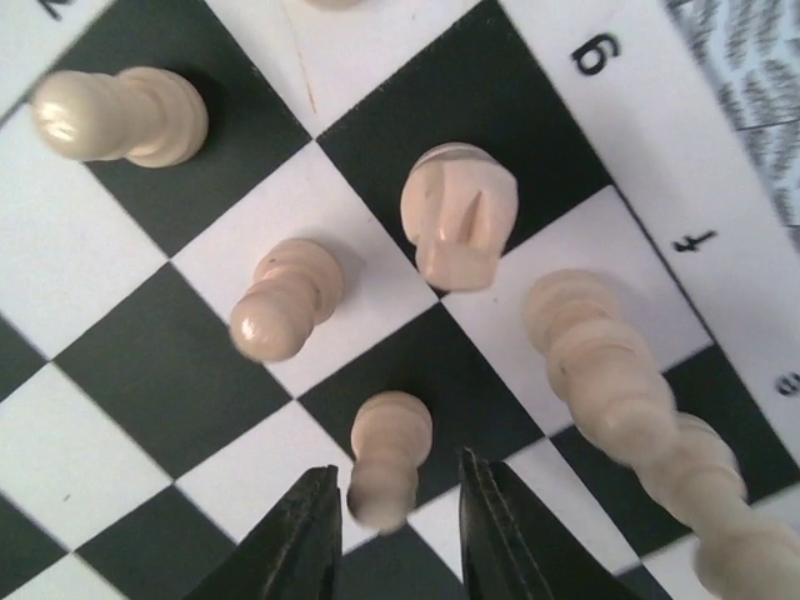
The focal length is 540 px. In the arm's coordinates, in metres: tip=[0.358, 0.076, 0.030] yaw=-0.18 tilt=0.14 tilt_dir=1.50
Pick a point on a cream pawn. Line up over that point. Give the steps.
Cream pawn: at (386, 456)
Spot straight below the gripper: (410, 495)
Offset right in the picture ≈ -0.004 m
Offset up in the picture ≈ 0.008 m
Picture right, in the arm's axes = (cos(yaw), sin(yaw)) = (cos(-0.18), sin(-0.18)) = (0.984, -0.179)
Picture up, in the arm's axes = (-sin(yaw), cos(yaw)) = (0.179, 0.984)
Move = offset right × picture right + offset up × picture up = -0.004 × (0.984, -0.179) + 0.008 × (0.179, 0.984) = (-0.003, 0.009) m
Goal = tip + move = (0.358, 0.076) + (-0.003, 0.009) = (0.355, 0.085) m
Distance to move = √((-0.003)² + 0.009²) = 0.009 m
Lined up before the move (within 0.02 m)? 0.009 < 0.02, so yes
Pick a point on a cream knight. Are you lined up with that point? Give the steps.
Cream knight: at (458, 213)
Spot straight below the gripper: (410, 495)
Offset right in the picture ≈ 0.007 m
Offset up in the picture ≈ 0.053 m
Picture right, in the arm's axes = (cos(yaw), sin(yaw)) = (cos(-0.18), sin(-0.18)) = (0.984, -0.179)
Picture up, in the arm's axes = (-sin(yaw), cos(yaw)) = (0.179, 0.984)
Move = offset right × picture right + offset up × picture up = 0.007 × (0.984, -0.179) + 0.053 × (0.179, 0.984) = (0.016, 0.051) m
Goal = tip + move = (0.358, 0.076) + (0.016, 0.051) = (0.374, 0.127) m
Distance to move = √(0.016² + 0.051²) = 0.053 m
Lined up (within 0.02 m)? 0.053 ≥ 0.02, so no
